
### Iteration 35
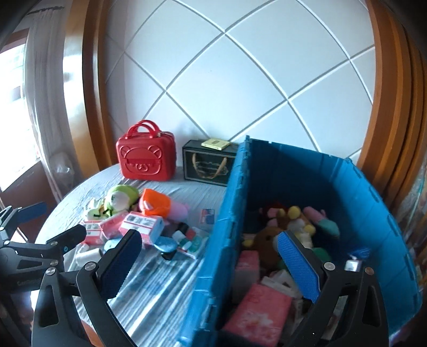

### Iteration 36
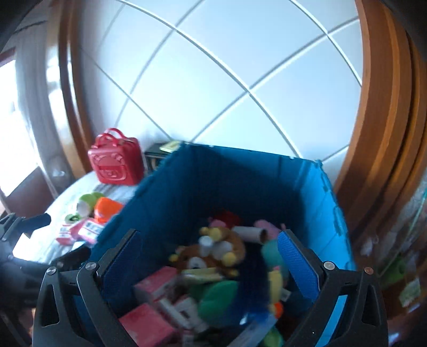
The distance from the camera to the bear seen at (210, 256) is 13 inches.
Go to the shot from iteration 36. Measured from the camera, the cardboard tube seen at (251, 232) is 16 inches away.
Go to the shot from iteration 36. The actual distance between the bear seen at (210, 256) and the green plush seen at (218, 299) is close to 5 inches.
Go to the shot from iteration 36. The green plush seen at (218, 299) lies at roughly 9 inches from the camera.
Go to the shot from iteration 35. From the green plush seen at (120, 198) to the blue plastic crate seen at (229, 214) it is 17 inches.
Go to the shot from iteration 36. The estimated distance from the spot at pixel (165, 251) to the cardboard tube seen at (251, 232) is 9 inches.
